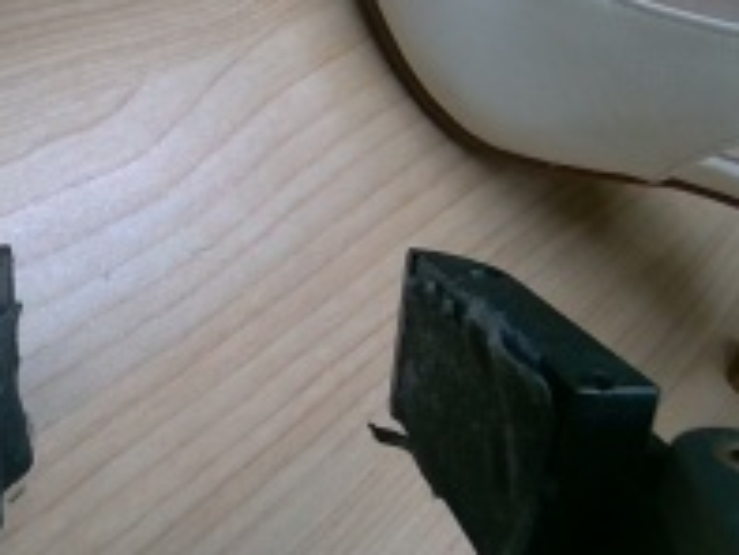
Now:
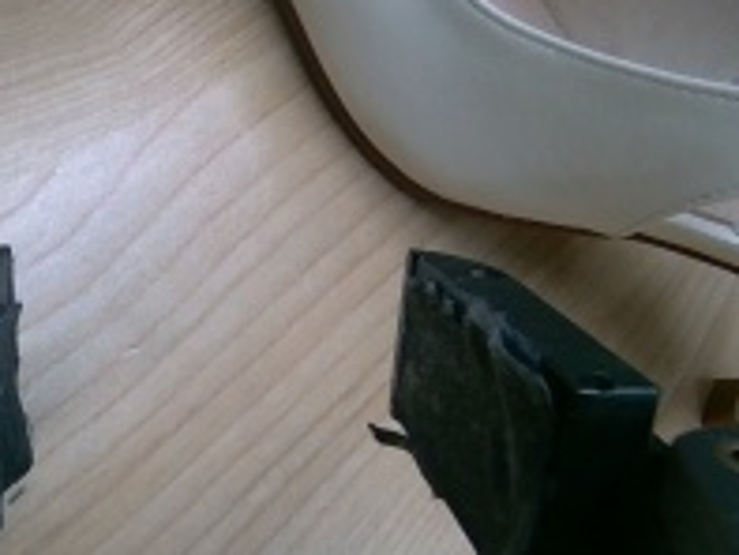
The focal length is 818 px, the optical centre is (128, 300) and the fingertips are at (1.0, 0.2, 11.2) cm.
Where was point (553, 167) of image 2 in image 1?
[600, 113]
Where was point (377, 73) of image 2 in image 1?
[437, 21]
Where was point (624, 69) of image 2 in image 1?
[674, 16]
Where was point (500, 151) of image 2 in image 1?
[550, 98]
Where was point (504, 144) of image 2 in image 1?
[554, 90]
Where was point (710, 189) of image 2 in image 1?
out of view
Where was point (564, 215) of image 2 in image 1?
[607, 161]
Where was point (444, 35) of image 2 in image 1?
out of view
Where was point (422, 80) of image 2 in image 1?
[480, 28]
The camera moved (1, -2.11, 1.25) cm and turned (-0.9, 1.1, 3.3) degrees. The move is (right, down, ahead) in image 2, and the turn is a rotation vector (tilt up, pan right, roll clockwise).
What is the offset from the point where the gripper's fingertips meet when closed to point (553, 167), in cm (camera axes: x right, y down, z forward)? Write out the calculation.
Same point in image 1: (600, 113)
Lens distortion: small
Without the rotation = (600, 113) rotated by (0.9, -1.1, -3.3) degrees = (569, 75)
Disparity in y = 75 − 167 = -92 px
Pixels from centre = 75 − 300 = -225 px
Depth = (focal length × move down − pixels from centre × move ahead) ÷ disparity = (818 × (-2.11) − (-225) × 1.25) ÷ (-92) = (-1725.98 − (-281.25)) ÷ (-92) = -1444.73 ÷ (-92) = 15.7 cm
Right of the camera = (x − centre x) × depth ÷ focal length = (553 − 128) × 15.7 ÷ 818 = 8.2 cm
Down from the camera = (y − centre y) × depth ÷ focal length = (167 − 300) × 15.7 ÷ 818 = -2.6 cm
From the fingertips = (right, down, depth) − fingertips = (8.2, -2.6, 15.7) − (1.0, 0.2, 11.2) = (7.2, -2.8, 4.5) cm
Between the fingers? no
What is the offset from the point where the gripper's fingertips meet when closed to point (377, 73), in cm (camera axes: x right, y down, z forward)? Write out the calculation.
Same point in image 1: (437, 21)
Lens distortion: small
Without the rotation = (437, 21) rotated by (0.9, -1.1, -3.3) degrees = (404, -8)
Disparity in y = -8 − 73 = -81 px
Pixels from centre = -8 − 300 = -308 px
Depth = (focal length × move down − pixels from centre × move ahead) ÷ disparity = (818 × (-2.11) − (-308) × 1.25) ÷ (-81) = (-1725.98 − (-385)) ÷ (-81) = -1340.98 ÷ (-81) = 16.6 cm
Right of the camera = (x − centre x) × depth ÷ focal length = (377 − 128) × 16.6 ÷ 818 = 5.1 cm
Down from the camera = (y − centre y) × depth ÷ focal length = (73 − 300) × 16.6 ÷ 818 = -4.6 cm
From the fingertips = (right, down, depth) − fingertips = (5.1, -4.6, 16.6) − (1.0, 0.2, 11.2) = (4.1, -4.8, 5.4) cm
Between the fingers? no
